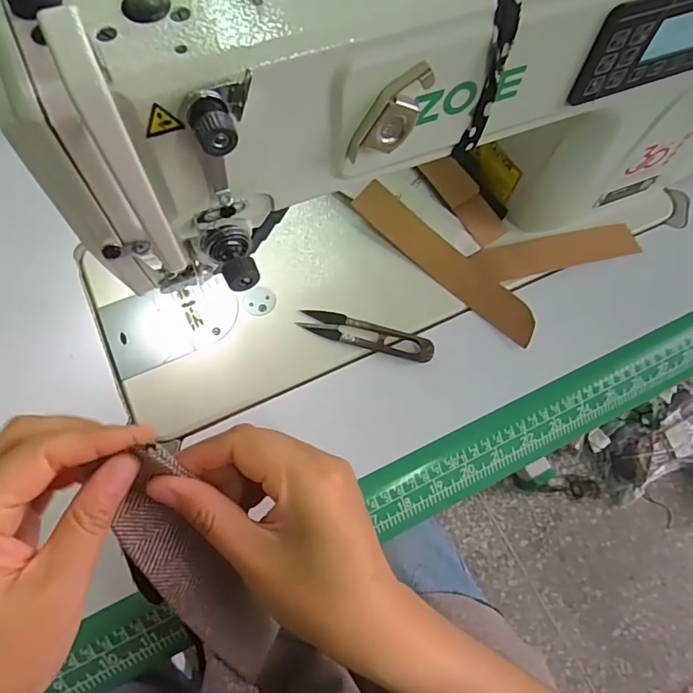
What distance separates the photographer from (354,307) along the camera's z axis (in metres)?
0.39

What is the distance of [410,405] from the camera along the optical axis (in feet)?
1.19

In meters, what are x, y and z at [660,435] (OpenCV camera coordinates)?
(0.643, 0.182, 1.057)

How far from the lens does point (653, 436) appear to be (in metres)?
1.06

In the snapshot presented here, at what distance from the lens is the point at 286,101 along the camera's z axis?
210 mm

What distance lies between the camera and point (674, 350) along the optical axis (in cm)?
39.6

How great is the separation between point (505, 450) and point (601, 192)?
21.4 centimetres

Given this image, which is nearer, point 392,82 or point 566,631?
point 392,82

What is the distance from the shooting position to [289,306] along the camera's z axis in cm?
39.2

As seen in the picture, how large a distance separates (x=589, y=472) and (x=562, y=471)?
5.5 centimetres

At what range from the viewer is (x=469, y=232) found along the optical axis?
1.367ft

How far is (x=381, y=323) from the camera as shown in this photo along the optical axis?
387 mm

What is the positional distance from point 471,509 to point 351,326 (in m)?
0.80

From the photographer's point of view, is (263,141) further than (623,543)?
No

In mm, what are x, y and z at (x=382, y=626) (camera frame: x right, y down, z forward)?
(17, 128, 237)

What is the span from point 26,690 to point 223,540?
8.7cm

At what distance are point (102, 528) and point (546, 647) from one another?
102.4cm

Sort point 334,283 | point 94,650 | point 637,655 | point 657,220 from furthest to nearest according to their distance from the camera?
point 637,655
point 657,220
point 334,283
point 94,650

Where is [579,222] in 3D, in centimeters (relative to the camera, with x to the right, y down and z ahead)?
(19.1, -10.1, 42.2)

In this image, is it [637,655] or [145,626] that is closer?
[145,626]

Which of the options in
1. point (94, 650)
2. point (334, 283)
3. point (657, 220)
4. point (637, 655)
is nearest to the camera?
point (94, 650)

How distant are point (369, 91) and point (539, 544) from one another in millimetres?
1033

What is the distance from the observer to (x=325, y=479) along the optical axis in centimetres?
22.8
